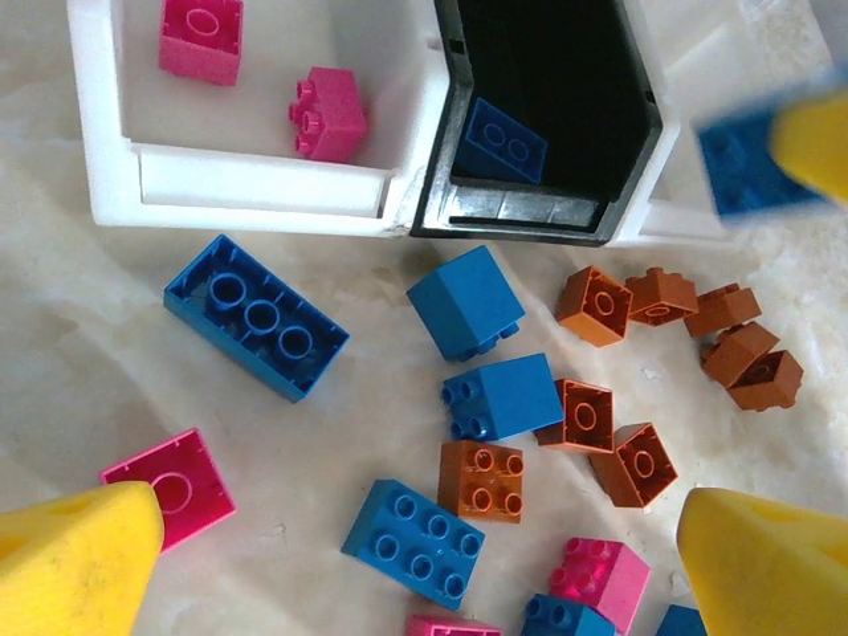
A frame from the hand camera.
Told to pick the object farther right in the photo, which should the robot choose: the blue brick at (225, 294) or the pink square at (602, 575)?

The pink square

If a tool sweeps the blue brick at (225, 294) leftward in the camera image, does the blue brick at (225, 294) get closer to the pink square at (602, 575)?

No

